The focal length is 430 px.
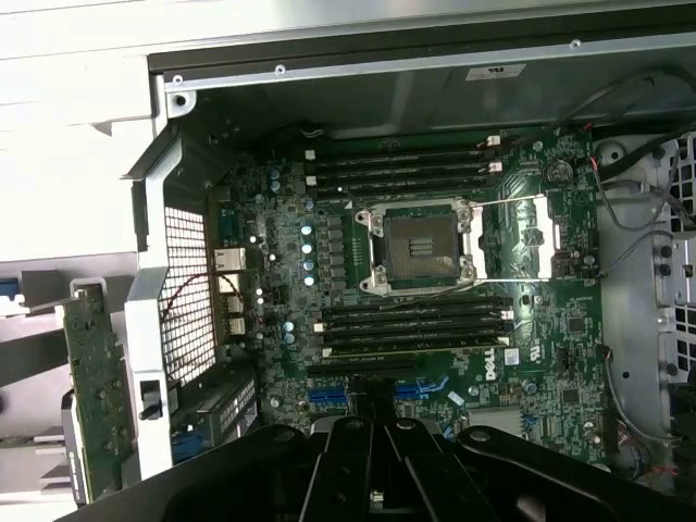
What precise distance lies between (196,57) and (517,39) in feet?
0.50

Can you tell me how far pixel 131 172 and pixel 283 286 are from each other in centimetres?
16.5

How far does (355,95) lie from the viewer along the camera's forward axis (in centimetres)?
25.8

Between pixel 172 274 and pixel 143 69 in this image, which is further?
pixel 172 274

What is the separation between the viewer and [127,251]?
38.0 cm

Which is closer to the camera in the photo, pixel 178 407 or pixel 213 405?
pixel 178 407

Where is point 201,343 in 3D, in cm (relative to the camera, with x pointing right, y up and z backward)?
(-10.1, -5.3, -29.8)

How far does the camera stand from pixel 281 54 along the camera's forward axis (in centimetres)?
20.2

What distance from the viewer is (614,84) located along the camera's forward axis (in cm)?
25.5

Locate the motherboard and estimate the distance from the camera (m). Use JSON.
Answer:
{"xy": [272, 250], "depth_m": 0.354}

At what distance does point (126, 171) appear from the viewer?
21.0 cm

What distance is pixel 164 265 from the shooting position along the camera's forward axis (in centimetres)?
22.3

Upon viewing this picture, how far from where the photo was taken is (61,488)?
14.25 inches

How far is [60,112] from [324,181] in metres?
0.25

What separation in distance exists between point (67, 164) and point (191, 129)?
22.2 centimetres

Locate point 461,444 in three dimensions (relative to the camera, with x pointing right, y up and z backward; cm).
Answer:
(2.7, -4.2, -10.0)

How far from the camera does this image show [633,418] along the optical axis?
1.158ft

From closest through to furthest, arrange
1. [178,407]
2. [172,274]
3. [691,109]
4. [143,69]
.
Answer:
[143,69] → [178,407] → [172,274] → [691,109]
